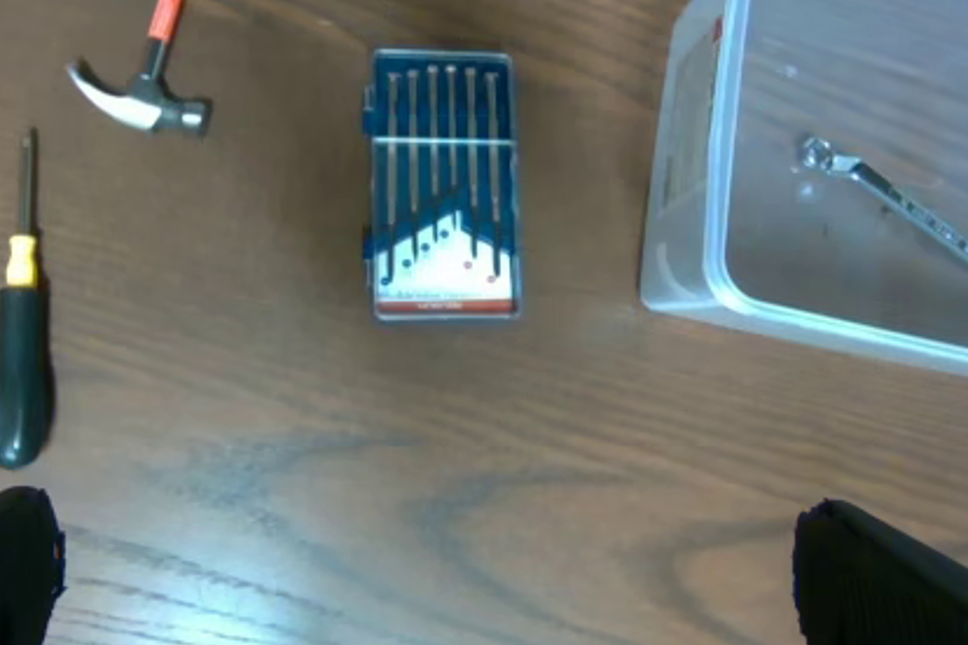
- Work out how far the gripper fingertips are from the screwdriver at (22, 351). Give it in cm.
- Approximately 28.6 cm.
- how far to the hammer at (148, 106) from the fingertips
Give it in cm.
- Approximately 30.8 cm.
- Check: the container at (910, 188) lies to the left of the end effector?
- No.
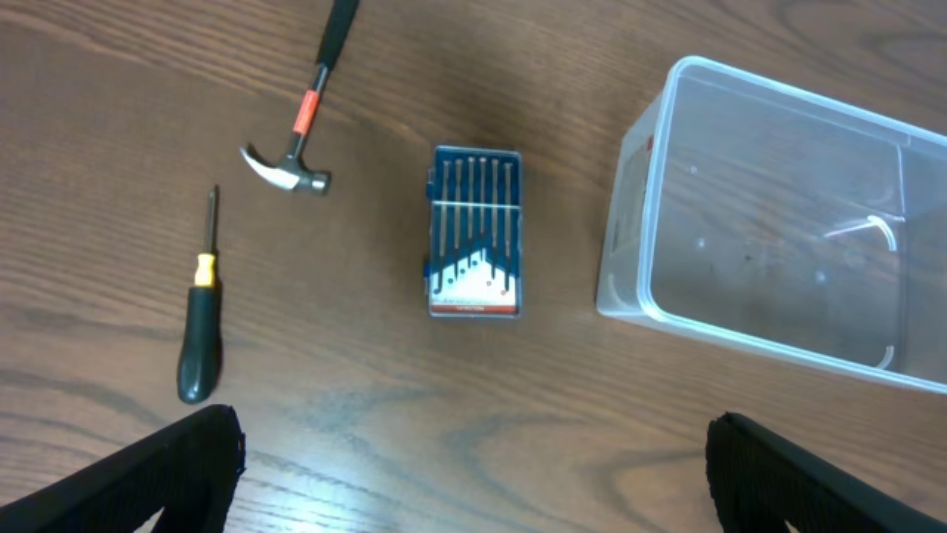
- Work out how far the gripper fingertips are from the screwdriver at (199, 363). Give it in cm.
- Approximately 28.5 cm.
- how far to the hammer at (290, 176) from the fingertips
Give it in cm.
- Approximately 30.8 cm.
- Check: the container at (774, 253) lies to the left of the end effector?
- No.
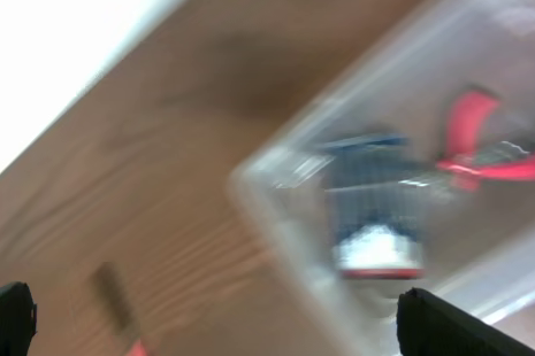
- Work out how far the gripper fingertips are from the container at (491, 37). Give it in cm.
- Approximately 39.4 cm.
